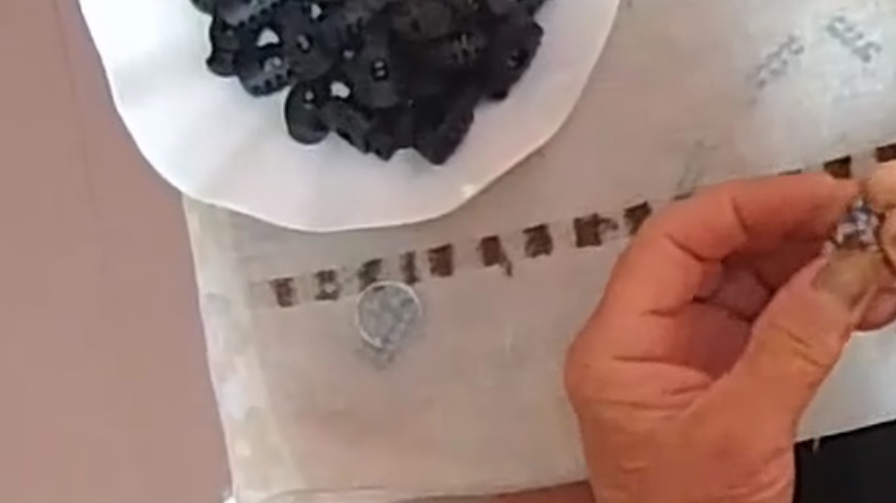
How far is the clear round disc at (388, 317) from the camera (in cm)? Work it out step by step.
Opposite edges: (387, 280), (387, 353)
Real span ≈ 2.6 cm
Apparent span = 353 - 280 = 73 px
Focal length ≈ 1090 px
Depth = focal length × real span / apparent span = 1090 × 2.6 / 73 = 38.8 cm
